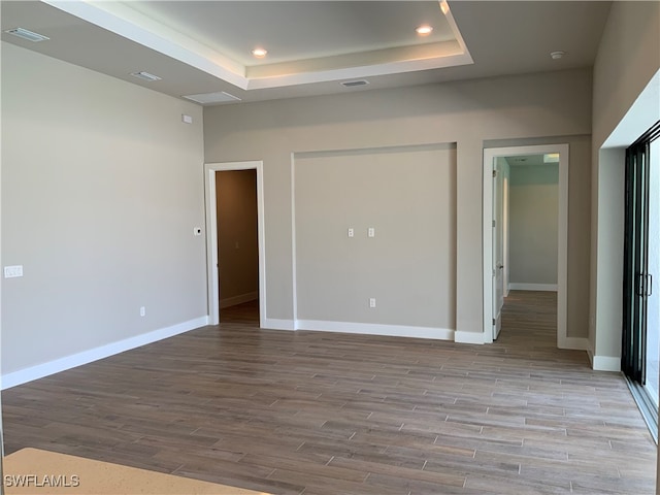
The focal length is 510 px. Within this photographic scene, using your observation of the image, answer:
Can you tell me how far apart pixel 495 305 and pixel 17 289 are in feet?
16.8

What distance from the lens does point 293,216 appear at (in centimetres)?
686

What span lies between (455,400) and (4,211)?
13.8 ft

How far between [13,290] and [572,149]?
581cm

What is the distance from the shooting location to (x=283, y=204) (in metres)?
6.88

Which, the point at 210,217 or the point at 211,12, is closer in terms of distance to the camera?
the point at 211,12

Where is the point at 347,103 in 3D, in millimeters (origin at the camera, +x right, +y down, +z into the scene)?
(215, -1818, 6430)

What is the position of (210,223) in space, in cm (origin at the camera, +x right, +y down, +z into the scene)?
(-170, -35, 727)

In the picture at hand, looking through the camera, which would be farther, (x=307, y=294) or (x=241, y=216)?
(x=241, y=216)

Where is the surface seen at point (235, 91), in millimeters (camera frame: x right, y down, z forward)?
(-1160, -1920, 6254)

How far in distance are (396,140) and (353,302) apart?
215 cm

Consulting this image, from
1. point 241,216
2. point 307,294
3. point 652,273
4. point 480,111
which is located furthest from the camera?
point 241,216

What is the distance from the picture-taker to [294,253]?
6906 mm

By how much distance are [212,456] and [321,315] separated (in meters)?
3.75

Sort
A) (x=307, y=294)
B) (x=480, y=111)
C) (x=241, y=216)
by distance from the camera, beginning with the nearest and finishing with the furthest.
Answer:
(x=480, y=111) < (x=307, y=294) < (x=241, y=216)

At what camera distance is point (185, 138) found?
6855mm

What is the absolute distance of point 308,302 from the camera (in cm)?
693

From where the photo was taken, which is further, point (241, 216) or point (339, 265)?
point (241, 216)

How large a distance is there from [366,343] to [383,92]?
3.07 meters

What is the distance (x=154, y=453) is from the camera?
3.26 metres

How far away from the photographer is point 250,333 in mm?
6766

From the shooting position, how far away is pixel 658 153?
156 inches

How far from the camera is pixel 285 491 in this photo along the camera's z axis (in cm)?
279
